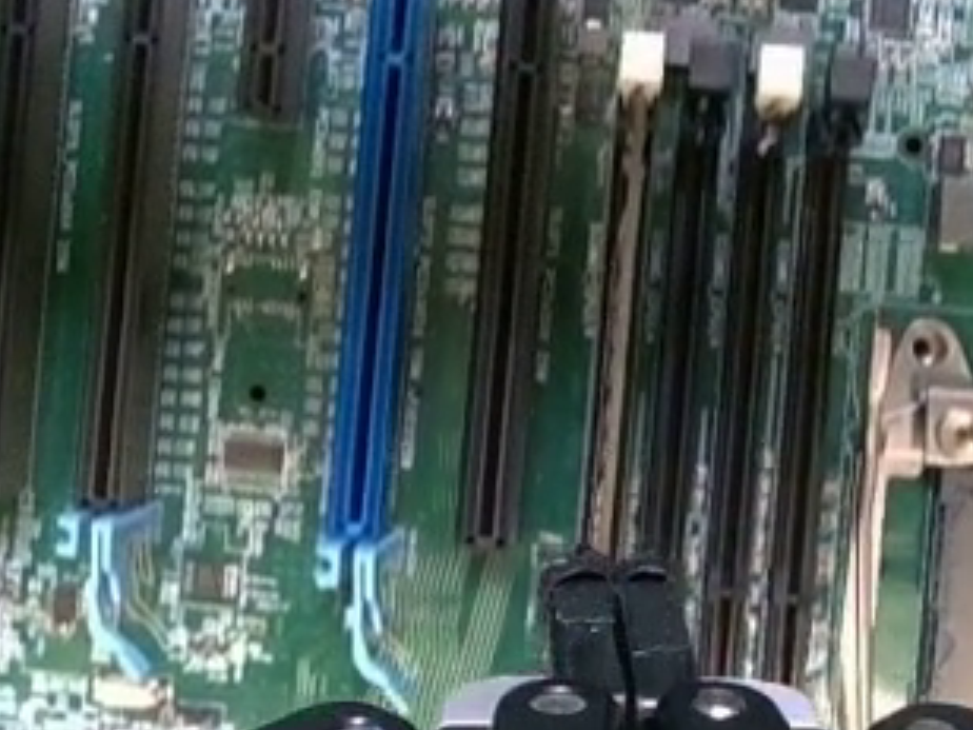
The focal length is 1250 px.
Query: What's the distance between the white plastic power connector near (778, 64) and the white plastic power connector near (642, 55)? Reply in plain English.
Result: Just about 0.8 inches.
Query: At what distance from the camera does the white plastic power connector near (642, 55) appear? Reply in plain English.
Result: 7.2 inches or so.
